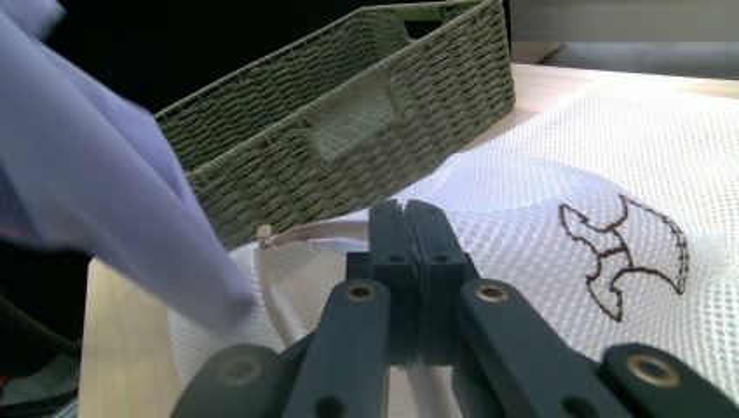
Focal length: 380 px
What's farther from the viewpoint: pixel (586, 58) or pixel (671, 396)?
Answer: Pixel (586, 58)
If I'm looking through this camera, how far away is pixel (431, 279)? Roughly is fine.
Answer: About 8 centimeters
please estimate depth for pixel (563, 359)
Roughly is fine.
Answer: About 5 centimeters
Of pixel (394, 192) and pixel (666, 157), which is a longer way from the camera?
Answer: Pixel (394, 192)
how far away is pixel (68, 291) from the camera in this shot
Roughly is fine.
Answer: About 99 centimeters
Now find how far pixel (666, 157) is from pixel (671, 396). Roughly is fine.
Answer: About 30 centimeters
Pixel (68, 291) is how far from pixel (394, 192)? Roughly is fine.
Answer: About 105 centimeters
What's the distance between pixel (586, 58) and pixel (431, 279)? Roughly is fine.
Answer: About 161 centimeters
